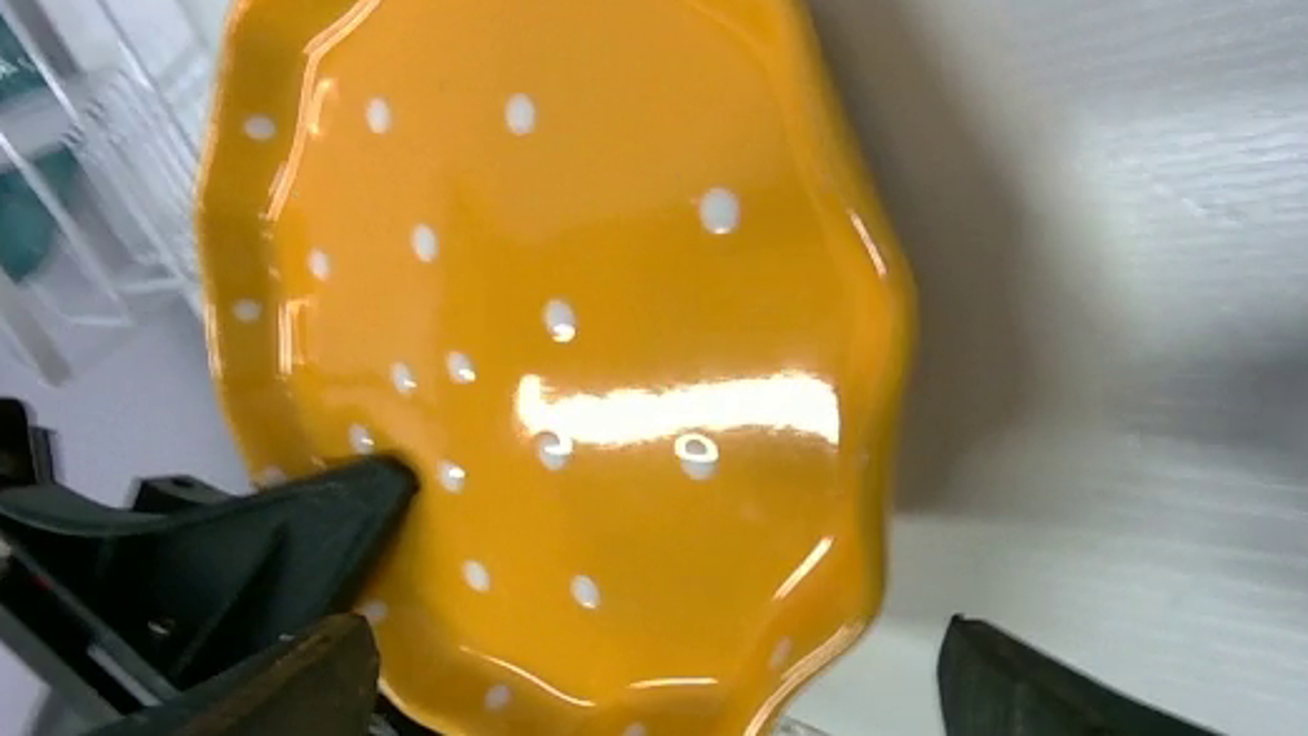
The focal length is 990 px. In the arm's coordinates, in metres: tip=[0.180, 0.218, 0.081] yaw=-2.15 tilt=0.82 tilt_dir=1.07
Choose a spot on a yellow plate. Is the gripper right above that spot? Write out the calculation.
Yellow plate: pixel (546, 232)
Where the gripper would land: (829, 482)
Error right in the image ≈ -0.072 m
Error up in the image ≈ 0.011 m
Image right, in the arm's axes = (cos(yaw), sin(yaw)) = (cos(-2.15), sin(-2.15)) = (-0.547, -0.837)
Image up, in the arm's axes = (-sin(yaw), cos(yaw)) = (0.837, -0.547)
Move = error right × image right + error up × image up = -0.072 × (-0.547, -0.837) + 0.011 × (0.837, -0.547) = (0.049, 0.054) m
Target = tip + move = (0.180, 0.218) + (0.049, 0.054) = (0.229, 0.272) m
Length of the move = √(0.049² + 0.054²) = 0.073 m
Lined up (within 0.02 m)? 0.073 ≥ 0.02, so no
